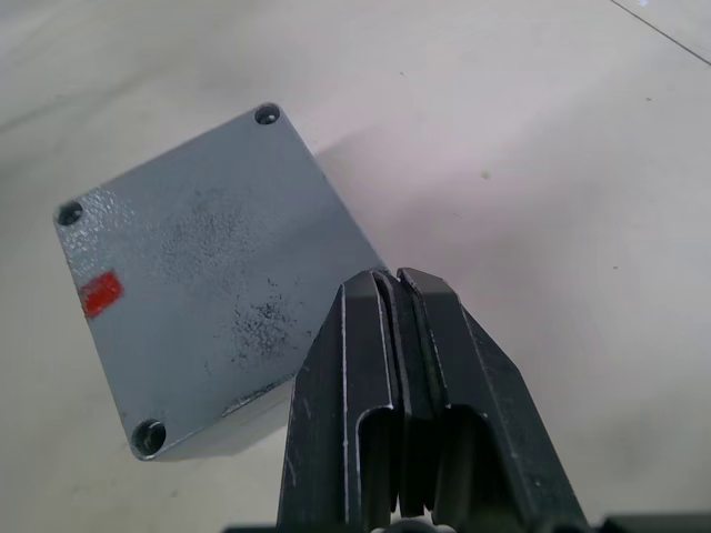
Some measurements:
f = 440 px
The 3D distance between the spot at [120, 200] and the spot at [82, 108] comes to 141 mm.
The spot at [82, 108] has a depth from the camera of 226 mm.
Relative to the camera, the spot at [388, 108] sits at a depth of 196 mm.
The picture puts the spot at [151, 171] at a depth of 128 mm.
